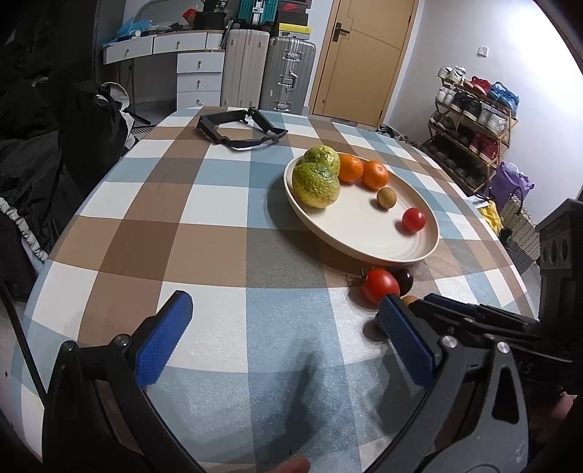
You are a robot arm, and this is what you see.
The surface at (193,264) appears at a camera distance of twenty centimetres.
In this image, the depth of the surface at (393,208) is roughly thirty-two centimetres.
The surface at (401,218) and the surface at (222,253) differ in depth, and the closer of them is the surface at (222,253).
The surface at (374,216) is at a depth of twenty-nine centimetres.
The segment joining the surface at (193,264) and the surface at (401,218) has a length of twenty-eight centimetres.
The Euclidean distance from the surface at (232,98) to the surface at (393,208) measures one hundred eighty-five centimetres.
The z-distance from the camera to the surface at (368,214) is twenty-nine centimetres.
